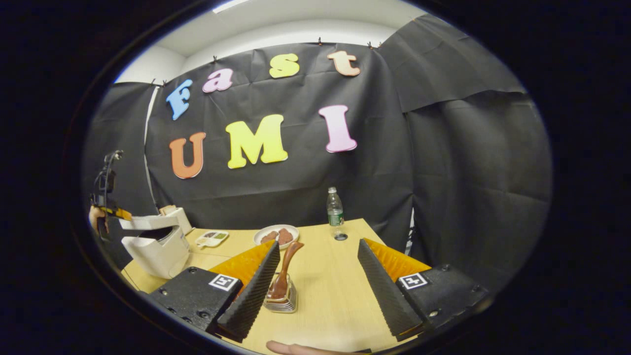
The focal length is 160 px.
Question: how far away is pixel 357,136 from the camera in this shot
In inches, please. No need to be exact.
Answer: 34 inches

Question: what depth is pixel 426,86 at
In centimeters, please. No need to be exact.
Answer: 54 centimeters

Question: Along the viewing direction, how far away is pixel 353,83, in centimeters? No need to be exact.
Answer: 82 centimeters

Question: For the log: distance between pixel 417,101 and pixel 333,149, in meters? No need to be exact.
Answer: 0.61 meters

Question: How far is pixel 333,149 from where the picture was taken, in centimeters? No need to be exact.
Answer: 86 centimeters

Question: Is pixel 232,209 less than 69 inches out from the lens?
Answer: yep

